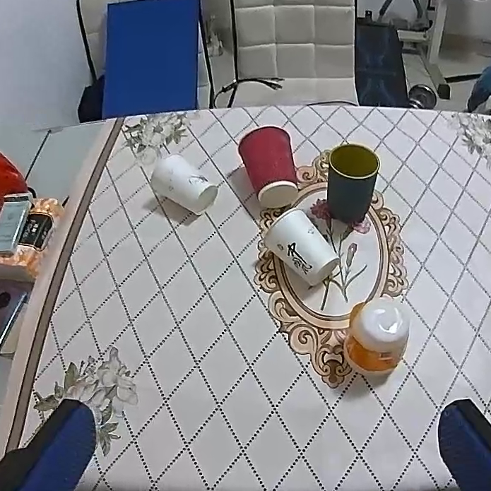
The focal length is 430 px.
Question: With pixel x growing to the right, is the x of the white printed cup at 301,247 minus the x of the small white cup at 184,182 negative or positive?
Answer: Positive

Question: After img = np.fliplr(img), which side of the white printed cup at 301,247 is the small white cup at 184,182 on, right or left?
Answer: Right

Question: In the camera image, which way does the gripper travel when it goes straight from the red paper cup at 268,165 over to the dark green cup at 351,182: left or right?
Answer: Right

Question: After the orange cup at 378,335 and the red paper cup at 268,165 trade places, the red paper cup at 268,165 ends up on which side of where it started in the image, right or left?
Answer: Right

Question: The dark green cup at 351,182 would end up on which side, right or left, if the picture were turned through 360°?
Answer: Right

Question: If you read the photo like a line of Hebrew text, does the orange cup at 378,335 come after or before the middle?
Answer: Before

